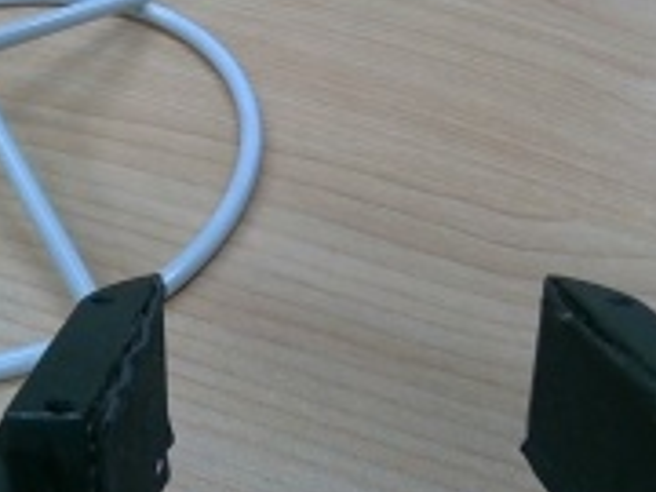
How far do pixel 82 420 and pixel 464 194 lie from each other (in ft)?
0.467

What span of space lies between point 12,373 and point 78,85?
3.61 inches

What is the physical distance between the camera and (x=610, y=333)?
0.087 meters

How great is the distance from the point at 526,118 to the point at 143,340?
0.153m

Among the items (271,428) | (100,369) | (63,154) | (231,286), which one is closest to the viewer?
(100,369)

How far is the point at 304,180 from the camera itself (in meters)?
0.197

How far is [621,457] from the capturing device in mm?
82

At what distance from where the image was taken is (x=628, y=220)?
19.3 cm

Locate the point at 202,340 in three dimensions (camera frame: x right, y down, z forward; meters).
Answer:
(-0.027, 0.020, 0.166)

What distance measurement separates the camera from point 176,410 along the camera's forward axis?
0.155 m

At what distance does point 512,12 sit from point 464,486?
15.2cm

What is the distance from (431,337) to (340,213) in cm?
3.9

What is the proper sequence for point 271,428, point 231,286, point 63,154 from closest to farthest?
point 271,428 → point 231,286 → point 63,154

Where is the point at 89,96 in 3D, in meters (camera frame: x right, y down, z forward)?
(-0.065, -0.040, 0.213)

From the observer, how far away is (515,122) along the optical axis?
0.701 feet

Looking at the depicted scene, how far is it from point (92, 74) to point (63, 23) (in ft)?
0.057

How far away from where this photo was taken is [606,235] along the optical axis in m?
0.190

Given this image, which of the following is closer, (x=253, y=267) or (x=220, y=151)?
(x=253, y=267)

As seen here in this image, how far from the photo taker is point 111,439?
73 mm

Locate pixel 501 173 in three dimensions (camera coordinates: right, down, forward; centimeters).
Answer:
(4.3, -1.8, 20.1)

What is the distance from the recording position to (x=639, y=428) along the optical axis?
0.257 ft

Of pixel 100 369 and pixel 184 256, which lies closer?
pixel 100 369

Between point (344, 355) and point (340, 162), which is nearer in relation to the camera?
point (344, 355)
